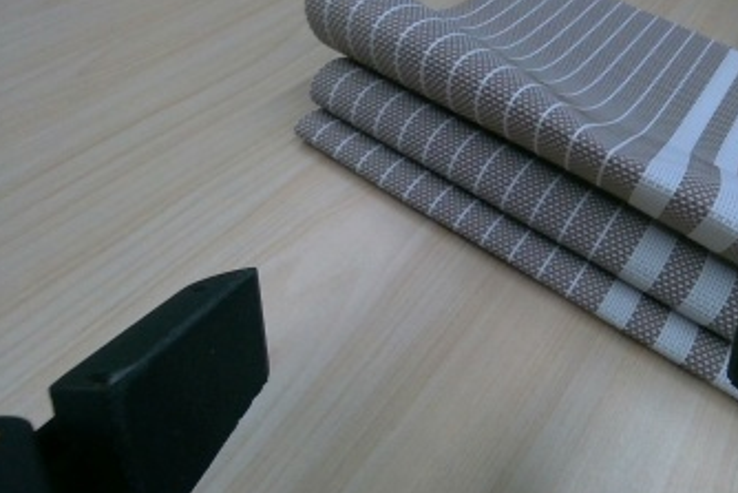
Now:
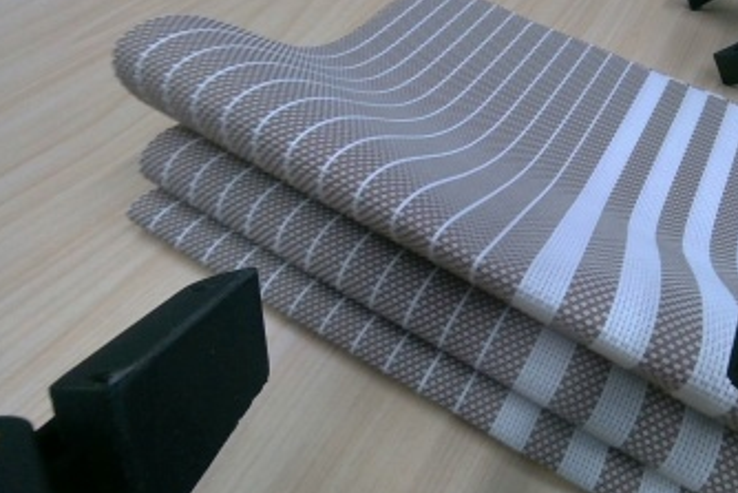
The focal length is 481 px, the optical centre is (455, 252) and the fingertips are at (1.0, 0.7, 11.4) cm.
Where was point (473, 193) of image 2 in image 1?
[593, 118]
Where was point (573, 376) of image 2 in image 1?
[674, 263]
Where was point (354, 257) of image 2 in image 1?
[492, 163]
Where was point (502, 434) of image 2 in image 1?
[608, 312]
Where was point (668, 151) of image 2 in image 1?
out of view
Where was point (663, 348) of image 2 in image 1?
out of view
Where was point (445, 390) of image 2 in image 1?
[560, 275]
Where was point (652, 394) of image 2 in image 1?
out of view
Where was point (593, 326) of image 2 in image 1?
[704, 206]
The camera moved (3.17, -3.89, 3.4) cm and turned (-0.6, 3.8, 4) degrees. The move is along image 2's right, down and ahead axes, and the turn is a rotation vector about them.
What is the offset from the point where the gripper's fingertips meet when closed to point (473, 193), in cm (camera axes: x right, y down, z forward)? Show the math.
In image 1: (593, 118)
Lens distortion: small
Without the rotation = (593, 118) rotated by (0.6, -3.8, -4) degrees = (550, 107)
Disparity in y = 107 - 193 = -86 px
Pixels from centre = 107 - 252 = -145 px
Depth = (focal length × move down - pixels from centre × move ahead) / disparity = (481 × (-3.89) - (-145) × 3.4) / (-86) = (-1871.09 - (-493)) / (-86) = -1378.09 / (-86) = 16.0 cm
Right of the camera = (x - centre x) × depth / focal length = (473 - 455) × 16.0 / 481 = 0.6 cm
Down from the camera = (y - centre y) × depth / focal length = (193 - 252) × 16.0 / 481 = -2.0 cm
From the fingertips = (right, down, depth) - fingertips = (0.6, -2.0, 16.0) - (1.0, 0.7, 11.4) = (-0.4, -2.7, 4.6) cm
Between the fingers? no
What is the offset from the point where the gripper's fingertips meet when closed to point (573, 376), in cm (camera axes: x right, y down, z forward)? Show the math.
In image 1: (674, 263)
Lens distortion: small
Without the rotation = (674, 263) rotated by (0.6, -3.8, -4) degrees = (637, 244)
Disparity in y = 244 - 376 = -132 px
Pixels from centre = 244 - 252 = -8 px
Depth = (focal length × move down - pixels from centre × move ahead) / disparity = (481 × (-3.89) - (-8) × 3.4) / (-132) = (-1871.09 - (-27.2)) / (-132) = -1843.89 / (-132) = 14.0 cm
Right of the camera = (x - centre x) × depth / focal length = (573 - 455) × 14.0 / 481 = 3.4 cm
Down from the camera = (y - centre y) × depth / focal length = (376 - 252) × 14.0 / 481 = 3.6 cm
From the fingertips = (right, down, depth) - fingertips = (3.4, 3.6, 14.0) - (1.0, 0.7, 11.4) = (2.4, 2.9, 2.6) cm
Between the fingers? no
